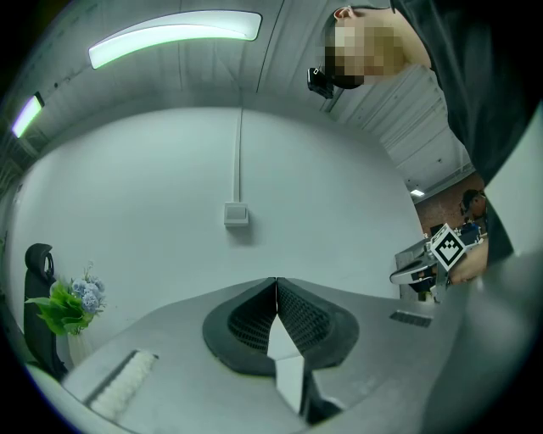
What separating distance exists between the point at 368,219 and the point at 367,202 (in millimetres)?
132

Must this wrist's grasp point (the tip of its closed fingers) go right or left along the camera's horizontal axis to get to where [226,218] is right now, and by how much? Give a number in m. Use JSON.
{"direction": "left", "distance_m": 0.168}

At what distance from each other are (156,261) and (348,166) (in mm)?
1173

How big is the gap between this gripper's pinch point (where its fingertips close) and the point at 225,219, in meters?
0.356

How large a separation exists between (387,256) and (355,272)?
35.4 cm

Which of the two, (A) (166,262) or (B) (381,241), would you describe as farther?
(B) (381,241)

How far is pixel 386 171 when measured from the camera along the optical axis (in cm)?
103.9

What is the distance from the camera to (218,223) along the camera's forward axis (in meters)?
0.448

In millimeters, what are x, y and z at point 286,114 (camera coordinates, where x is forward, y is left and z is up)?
(817, -102, 793)

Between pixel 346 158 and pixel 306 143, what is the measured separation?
348mm

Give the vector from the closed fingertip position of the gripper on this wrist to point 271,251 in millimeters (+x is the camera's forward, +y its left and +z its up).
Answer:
(364, 12, -74)

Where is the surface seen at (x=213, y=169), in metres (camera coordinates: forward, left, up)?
(0.508, 0.259, 0.208)

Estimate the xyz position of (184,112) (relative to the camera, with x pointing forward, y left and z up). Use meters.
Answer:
(0.573, 0.557, 0.667)

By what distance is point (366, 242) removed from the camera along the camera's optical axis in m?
0.631

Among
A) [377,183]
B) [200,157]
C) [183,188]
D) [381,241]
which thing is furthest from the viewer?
[377,183]

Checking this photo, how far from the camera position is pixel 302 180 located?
63.0cm

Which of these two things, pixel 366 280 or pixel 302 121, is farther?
pixel 302 121

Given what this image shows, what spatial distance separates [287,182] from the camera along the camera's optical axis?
0.597 m

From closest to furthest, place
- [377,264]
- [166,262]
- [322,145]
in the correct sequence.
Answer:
[166,262] → [377,264] → [322,145]

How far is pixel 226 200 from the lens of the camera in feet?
1.587

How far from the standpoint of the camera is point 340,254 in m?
0.556

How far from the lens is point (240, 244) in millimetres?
448

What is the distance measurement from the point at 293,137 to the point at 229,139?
394mm

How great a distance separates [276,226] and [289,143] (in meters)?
0.523

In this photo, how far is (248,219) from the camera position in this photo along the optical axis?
445mm

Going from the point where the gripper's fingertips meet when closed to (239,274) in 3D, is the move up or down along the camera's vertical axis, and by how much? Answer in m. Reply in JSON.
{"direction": "down", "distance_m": 0.143}

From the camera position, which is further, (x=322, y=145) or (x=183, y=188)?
(x=322, y=145)
